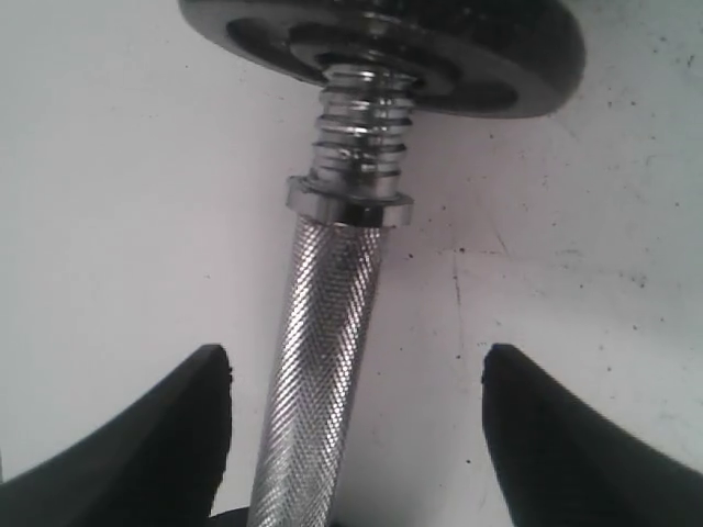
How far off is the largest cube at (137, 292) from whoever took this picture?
I can't see the largest cube here.
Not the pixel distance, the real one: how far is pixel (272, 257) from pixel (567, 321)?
111 millimetres.
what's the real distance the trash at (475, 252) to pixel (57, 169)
I can't spot any trash.
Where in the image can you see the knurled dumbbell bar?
(323, 363)
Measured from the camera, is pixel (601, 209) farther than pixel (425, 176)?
No.
